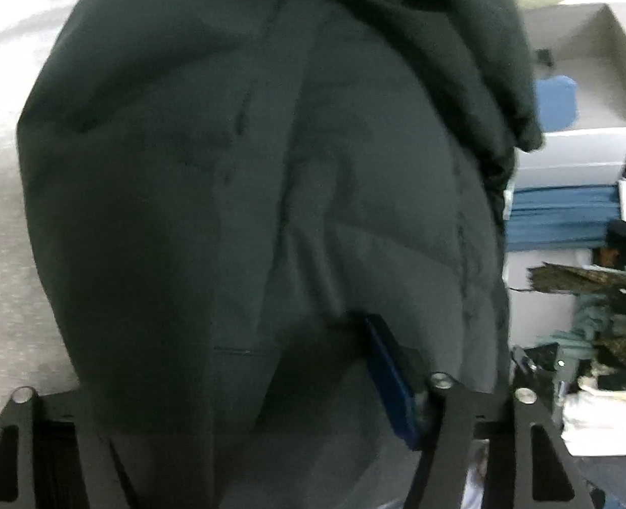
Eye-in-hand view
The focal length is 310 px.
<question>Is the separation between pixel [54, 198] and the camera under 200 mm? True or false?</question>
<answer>True.</answer>
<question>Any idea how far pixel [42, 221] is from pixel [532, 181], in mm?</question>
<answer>2210 mm.</answer>
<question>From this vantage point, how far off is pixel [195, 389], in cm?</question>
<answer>7.2 cm.</answer>
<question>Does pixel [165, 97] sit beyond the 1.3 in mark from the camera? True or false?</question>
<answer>True.</answer>
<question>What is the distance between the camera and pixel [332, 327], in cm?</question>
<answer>12.3 cm.</answer>
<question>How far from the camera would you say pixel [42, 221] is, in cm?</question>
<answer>6.4 cm.</answer>
